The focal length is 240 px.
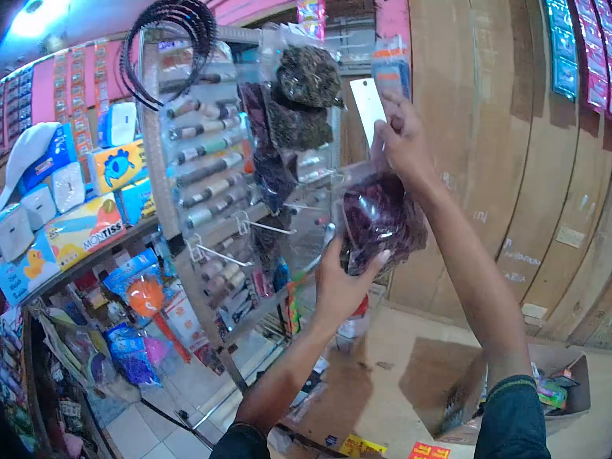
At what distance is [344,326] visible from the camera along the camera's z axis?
2.176ft

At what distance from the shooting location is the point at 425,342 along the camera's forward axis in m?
0.743

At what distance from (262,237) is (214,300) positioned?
18.9cm

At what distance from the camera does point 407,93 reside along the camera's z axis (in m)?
0.460

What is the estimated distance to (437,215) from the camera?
0.842ft

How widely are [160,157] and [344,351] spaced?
756 mm

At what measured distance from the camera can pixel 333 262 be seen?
1.089 ft

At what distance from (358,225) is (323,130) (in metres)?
0.233

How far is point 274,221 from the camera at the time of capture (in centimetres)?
57.3

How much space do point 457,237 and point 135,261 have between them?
0.693 metres

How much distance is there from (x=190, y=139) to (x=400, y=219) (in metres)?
0.347

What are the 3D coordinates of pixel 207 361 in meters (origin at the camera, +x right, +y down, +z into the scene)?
(-0.462, 0.602, 0.920)

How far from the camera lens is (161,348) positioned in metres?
0.635

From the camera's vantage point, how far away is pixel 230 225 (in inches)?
19.41

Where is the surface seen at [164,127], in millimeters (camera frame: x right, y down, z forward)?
(-216, -152, 297)

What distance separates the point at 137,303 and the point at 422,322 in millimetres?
1072

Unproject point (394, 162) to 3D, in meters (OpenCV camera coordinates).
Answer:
(0.106, -0.081, 0.270)

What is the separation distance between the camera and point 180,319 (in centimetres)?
79.5
